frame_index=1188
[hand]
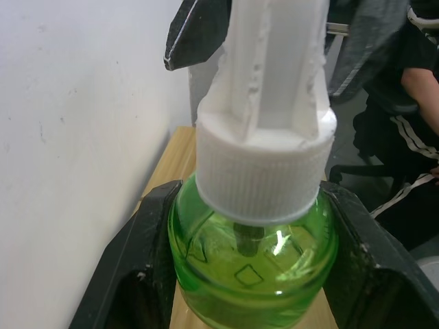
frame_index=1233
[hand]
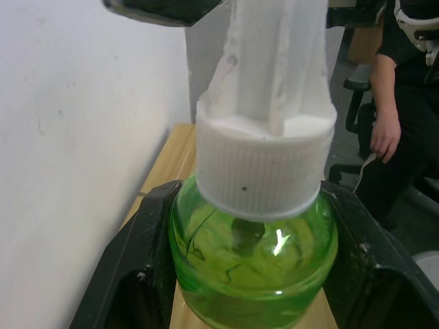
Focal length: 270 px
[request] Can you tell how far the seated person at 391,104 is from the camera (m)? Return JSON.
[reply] {"answer_m": 0.851}
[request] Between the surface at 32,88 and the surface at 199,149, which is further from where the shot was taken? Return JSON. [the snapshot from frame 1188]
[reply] {"answer": "surface at 32,88"}
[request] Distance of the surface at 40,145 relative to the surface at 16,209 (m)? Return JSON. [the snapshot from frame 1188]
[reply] {"answer_m": 0.063}
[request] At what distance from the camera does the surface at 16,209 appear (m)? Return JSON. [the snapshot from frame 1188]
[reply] {"answer_m": 0.240}
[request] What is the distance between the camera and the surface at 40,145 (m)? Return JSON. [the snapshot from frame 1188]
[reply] {"answer_m": 0.264}
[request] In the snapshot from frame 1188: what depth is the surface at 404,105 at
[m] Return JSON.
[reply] {"answer_m": 0.798}
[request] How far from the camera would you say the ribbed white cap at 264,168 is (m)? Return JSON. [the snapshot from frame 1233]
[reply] {"answer_m": 0.054}
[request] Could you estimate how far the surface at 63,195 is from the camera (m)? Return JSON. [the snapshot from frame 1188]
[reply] {"answer_m": 0.295}
